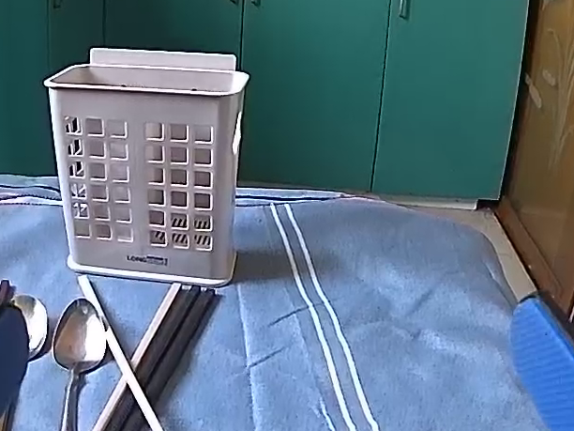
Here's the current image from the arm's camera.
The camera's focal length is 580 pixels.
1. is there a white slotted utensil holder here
yes
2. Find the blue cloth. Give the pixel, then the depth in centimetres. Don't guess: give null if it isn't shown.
[328, 374], 35.3 centimeters
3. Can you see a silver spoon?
yes
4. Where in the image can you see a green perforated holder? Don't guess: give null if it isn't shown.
null
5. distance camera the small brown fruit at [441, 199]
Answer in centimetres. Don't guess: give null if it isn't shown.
null
